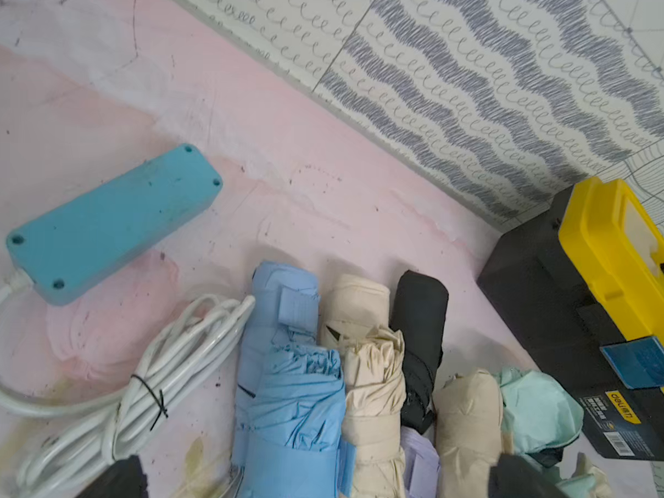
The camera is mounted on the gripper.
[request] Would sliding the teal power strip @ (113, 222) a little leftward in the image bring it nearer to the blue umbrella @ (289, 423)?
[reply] no
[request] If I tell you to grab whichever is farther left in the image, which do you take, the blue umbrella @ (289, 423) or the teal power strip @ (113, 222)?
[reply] the teal power strip
